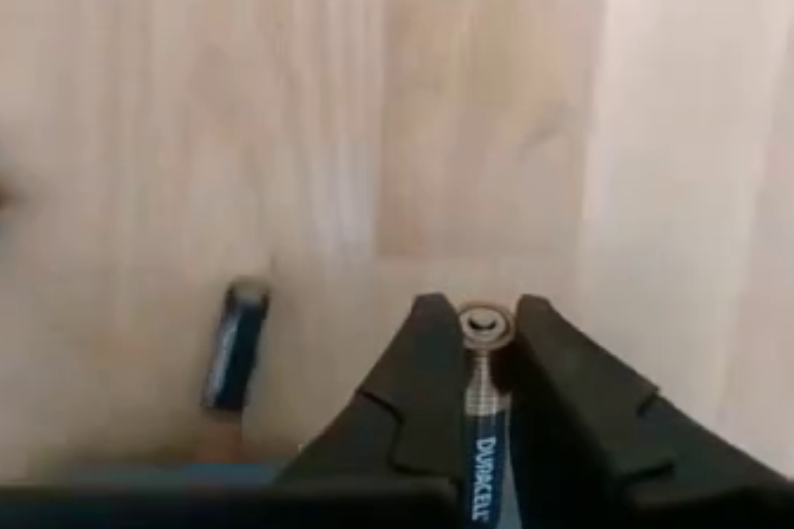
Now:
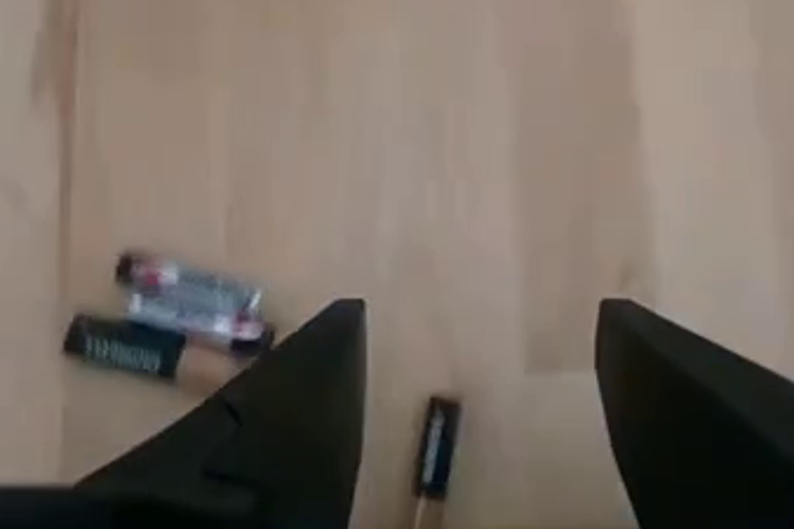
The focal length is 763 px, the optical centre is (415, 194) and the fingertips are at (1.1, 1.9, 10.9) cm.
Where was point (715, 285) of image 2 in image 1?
[672, 143]
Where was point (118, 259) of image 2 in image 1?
out of view
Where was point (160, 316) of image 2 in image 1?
out of view
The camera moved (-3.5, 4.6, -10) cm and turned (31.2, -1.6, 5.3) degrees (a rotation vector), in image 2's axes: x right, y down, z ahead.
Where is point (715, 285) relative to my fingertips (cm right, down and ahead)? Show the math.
Match in image 1: (672, 143)
Lens distortion: small
With the camera's turn undone = (672, 143) rotated by (-31.2, 1.6, -5.3) degrees = (742, 560)
Parallax in y = 560 - 285 = 275 px
Pixels from centre = 560 - 194 = 366 px
Depth = (focal length * move down - pixels from centre * move ahead) / parallax = (763 * 4.6 - 366 * (-10)) / 275 = (3509.8 - (-3660)) / 275 = 7169.8 / 275 = 26.1 cm
Right of the camera = (x - centre x) * depth / focal length = (715 - 415) * 26.1 / 763 = 10.3 cm
Down from the camera = (y - centre y) * depth / focal length = (285 - 194) * 26.1 / 763 = 3.1 cm
Offset = (right, down, depth) - fingertips = (10.3, 3.1, 26.1) - (1.1, 1.9, 10.9) = (9.2, 1.2, 15.2) cm
Between the fingers? no
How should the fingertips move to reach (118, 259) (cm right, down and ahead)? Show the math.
Match in image 1: out of view, so can't triangulate
Depth by eye: about 22.5 cm
Right of the camera = (x - centre x) * depth / focal length = (118 - 415) * 22.5 / 763 = -8.8 cm
Down from the camera = (y - centre y) * depth / focal length = (259 - 194) * 22.5 / 763 = 1.9 cm
Offset = (right, down, depth) - fingertips = (-8.8, 1.9, 22.5) - (1.1, 1.9, 10.9) = (-9.9, 0.0, 11.6) cm
Between the fingers? no
